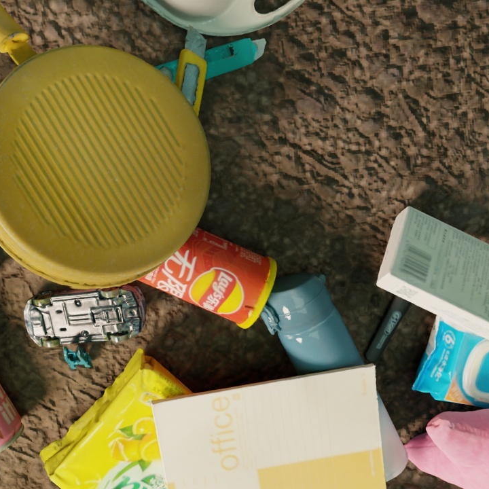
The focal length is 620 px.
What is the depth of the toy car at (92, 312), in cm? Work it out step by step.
Edges: (24, 321), (145, 312)
Real span across the line of sight ≈ 11.8 cm
Apparent span = √((145 − 24)² + (321 − 312)²) = 121 px
Depth = focal length × real span / apparent span = 620 × 11.8 / 121 = 60.5 cm
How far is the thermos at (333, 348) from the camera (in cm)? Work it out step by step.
Edges: (291, 274), (389, 481)
Real span across the line of sight ≈ 22.3 cm
Apparent span = √((389 − 291)² + (481 − 274)²) = 229 px
Depth = focal length × real span / apparent span = 620 × 22.3 / 229 = 60.4 cm
